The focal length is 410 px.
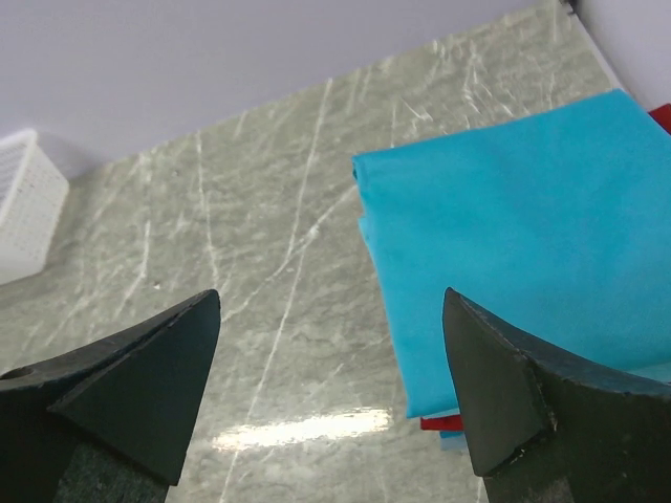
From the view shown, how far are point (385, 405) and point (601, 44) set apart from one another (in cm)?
50.4

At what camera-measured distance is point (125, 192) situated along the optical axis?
2.255ft

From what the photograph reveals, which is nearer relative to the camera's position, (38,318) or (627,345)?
(627,345)

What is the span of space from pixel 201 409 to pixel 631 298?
0.412 metres

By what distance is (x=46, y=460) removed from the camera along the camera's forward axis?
0.213ft

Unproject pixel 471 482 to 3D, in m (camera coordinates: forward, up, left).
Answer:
(0.330, -0.189, -0.103)

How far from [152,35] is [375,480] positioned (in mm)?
608

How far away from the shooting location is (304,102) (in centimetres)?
62.9

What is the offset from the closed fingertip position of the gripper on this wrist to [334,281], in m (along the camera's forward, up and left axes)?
(0.314, -0.017, 0.005)

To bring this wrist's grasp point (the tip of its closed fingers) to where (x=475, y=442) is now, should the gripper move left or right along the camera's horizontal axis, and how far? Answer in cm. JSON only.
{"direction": "right", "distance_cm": 4.1}

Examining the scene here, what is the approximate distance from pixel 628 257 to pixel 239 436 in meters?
0.376

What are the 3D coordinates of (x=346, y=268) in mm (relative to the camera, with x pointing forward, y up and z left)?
(465, -22, -3)

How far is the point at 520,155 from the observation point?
12.33 inches

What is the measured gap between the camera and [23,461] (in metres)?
0.062

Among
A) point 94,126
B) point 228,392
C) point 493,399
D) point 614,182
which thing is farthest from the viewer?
point 94,126

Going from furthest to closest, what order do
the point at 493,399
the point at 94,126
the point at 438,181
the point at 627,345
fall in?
the point at 94,126, the point at 438,181, the point at 627,345, the point at 493,399

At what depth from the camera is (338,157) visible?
54.8 centimetres

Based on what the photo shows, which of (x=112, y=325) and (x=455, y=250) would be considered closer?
(x=455, y=250)

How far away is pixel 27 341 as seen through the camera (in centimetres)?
60.2

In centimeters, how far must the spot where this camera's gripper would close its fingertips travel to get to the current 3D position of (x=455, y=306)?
4.5

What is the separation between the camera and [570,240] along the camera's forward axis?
0.263 m

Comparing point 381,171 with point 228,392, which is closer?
point 381,171

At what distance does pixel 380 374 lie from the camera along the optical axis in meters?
0.397

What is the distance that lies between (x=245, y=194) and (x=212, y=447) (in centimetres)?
32.4

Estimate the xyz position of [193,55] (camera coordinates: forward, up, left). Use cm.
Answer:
(58.6, 27.9, 21.6)

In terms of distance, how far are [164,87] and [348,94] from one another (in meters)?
0.286

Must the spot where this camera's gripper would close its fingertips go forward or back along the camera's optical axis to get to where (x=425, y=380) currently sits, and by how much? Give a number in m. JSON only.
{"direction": "forward", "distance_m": 0.111}
